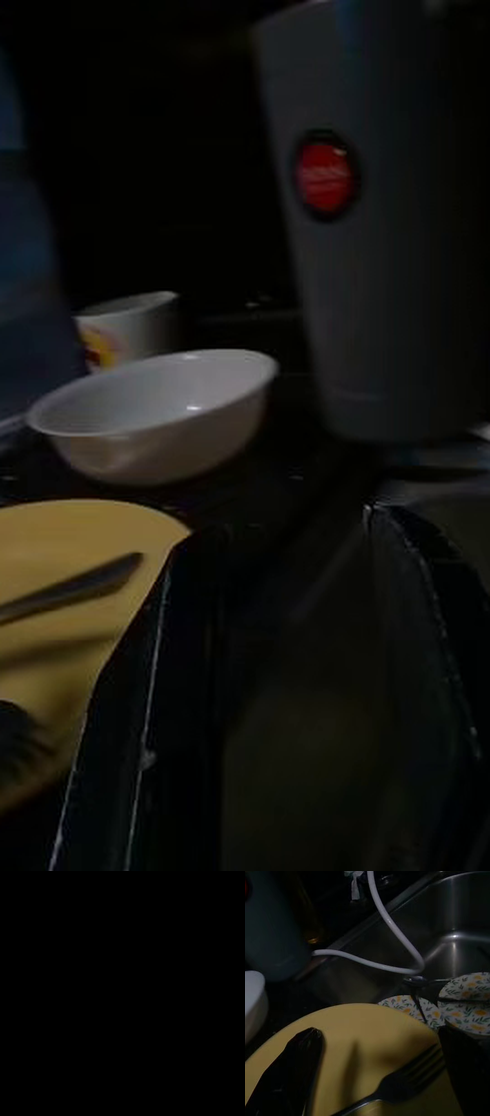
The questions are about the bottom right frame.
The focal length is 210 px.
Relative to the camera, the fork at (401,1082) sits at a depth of 0.13 m.
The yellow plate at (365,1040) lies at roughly 0.16 m from the camera.
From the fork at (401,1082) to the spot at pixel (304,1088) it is 0.07 m.
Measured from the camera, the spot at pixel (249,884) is 0.27 m away.
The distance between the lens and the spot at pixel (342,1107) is 0.14 m.
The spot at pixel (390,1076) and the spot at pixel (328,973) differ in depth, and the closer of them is the spot at pixel (390,1076).
